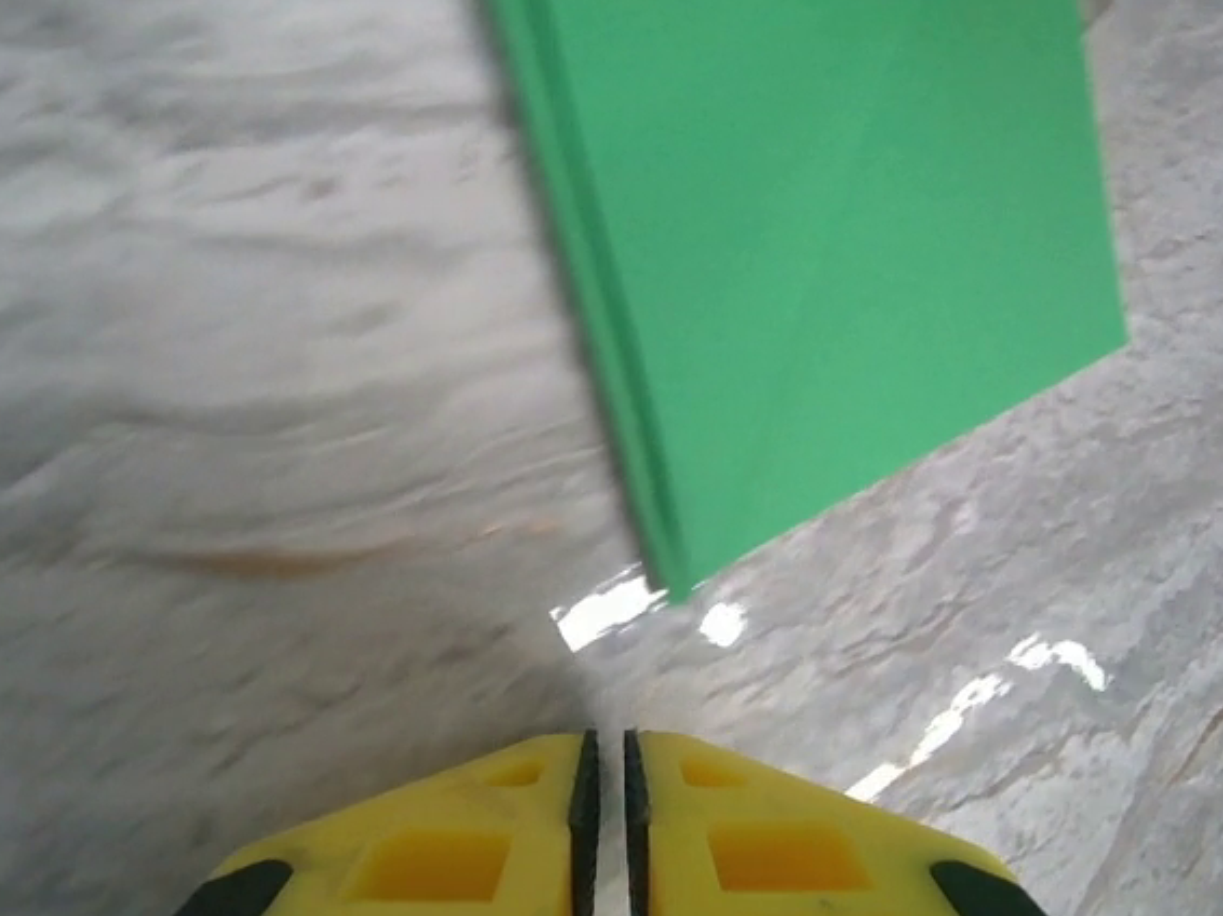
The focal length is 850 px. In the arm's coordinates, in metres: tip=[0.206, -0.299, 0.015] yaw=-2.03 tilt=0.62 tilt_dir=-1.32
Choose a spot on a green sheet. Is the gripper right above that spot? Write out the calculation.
Green sheet: at (815, 150)
Where the gripper would land: (595, 766)
Error right in the picture: about 0.028 m
Error up in the picture: about 0.072 m
Picture right, in the arm's axes = (cos(yaw), sin(yaw)) = (cos(-2.03), sin(-2.03)) = (-0.443, -0.896)
Picture up, in the arm's axes = (-sin(yaw), cos(yaw)) = (0.896, -0.443)
Move = error right * picture right + error up * picture up = 0.028 * (-0.443, -0.896) + 0.072 * (0.896, -0.443) = (0.052, -0.057) m
New position = tip + move = (0.206, -0.299) + (0.052, -0.057) = (0.258, -0.356) m
Distance to move = sqrt(0.052^2 + (-0.057)^2) = 0.077 m
Lined up (within 0.02 m)? 0.077 >= 0.02, so no
